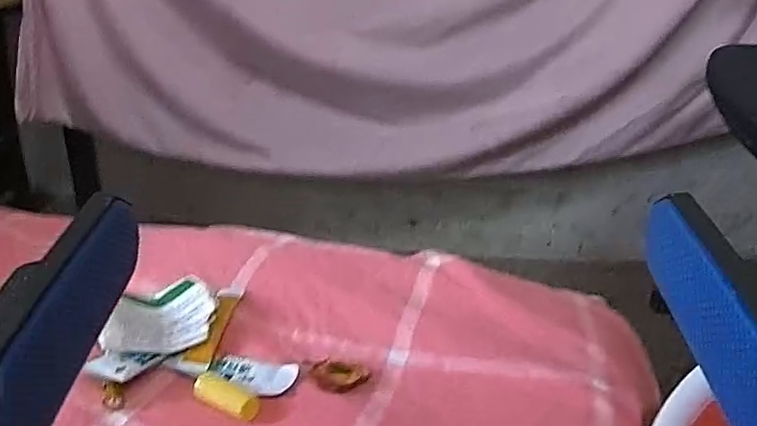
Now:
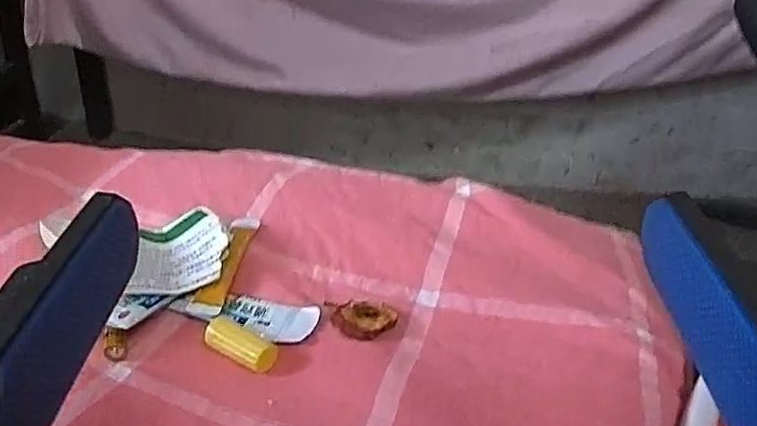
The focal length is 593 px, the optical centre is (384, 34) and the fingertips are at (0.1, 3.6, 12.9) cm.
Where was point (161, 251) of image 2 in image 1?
[154, 315]
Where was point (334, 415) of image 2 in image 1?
out of view
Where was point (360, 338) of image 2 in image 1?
[334, 391]
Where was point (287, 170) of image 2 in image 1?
[269, 244]
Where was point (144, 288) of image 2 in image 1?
[139, 347]
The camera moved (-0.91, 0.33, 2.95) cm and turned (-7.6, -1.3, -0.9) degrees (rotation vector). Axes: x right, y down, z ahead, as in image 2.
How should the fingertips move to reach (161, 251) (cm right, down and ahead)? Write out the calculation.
Same point in image 1: (154, 315)
Lens distortion: too large to triangulate
Estimated depth ~ 25.6 cm
Right of the camera ~ -10.7 cm
Down from the camera ~ 10.4 cm
From the fingertips = (right, down, depth) - fingertips = (-10.7, 10.4, 25.6) - (0.1, 3.6, 12.9) = (-10.8, 6.8, 12.7) cm
Between the fingers? no
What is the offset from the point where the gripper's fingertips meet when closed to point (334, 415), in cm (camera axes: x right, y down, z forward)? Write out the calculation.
Same point in image 1: out of view, so can't triangulate
Estimated depth ~ 17.6 cm
Right of the camera ~ -1.8 cm
Down from the camera ~ 13.3 cm
From the fingertips = (right, down, depth) - fingertips = (-1.8, 13.3, 17.6) - (0.1, 3.6, 12.9) = (-1.9, 9.7, 4.7) cm
Between the fingers? no
